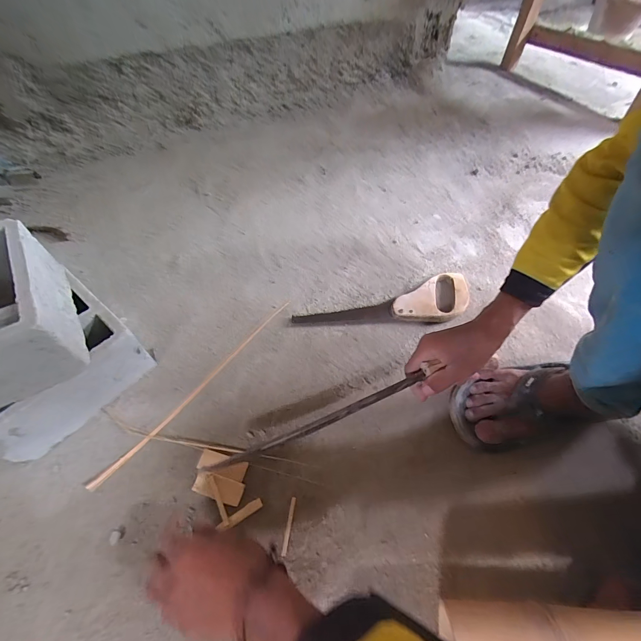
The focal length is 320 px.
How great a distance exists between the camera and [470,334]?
401 millimetres

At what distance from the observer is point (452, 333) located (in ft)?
1.36

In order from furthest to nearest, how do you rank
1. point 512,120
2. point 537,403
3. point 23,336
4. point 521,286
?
point 512,120, point 537,403, point 521,286, point 23,336

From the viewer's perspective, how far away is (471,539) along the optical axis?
39.8 centimetres

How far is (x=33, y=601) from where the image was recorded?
0.36m

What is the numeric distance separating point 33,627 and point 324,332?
492 mm

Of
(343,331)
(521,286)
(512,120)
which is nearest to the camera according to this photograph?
(521,286)

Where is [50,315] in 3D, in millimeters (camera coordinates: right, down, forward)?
(-310, -6, 368)

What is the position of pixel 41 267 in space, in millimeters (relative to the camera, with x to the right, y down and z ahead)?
(-358, -68, 413)

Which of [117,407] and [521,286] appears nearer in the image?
[521,286]

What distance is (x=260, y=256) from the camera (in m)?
0.65

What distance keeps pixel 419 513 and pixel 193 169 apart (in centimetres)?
85.7

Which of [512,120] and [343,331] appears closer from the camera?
[343,331]

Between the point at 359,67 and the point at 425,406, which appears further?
the point at 359,67

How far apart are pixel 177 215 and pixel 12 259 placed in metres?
0.38

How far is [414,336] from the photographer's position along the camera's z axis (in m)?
0.56

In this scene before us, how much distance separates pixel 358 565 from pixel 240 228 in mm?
624

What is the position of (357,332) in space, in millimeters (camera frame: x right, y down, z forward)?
(65, 21, 563)

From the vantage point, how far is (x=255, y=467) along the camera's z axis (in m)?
0.44

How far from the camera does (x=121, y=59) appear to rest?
764 mm

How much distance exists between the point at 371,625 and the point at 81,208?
0.90 metres

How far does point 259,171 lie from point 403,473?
0.75 metres

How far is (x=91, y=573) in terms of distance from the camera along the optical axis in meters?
0.37
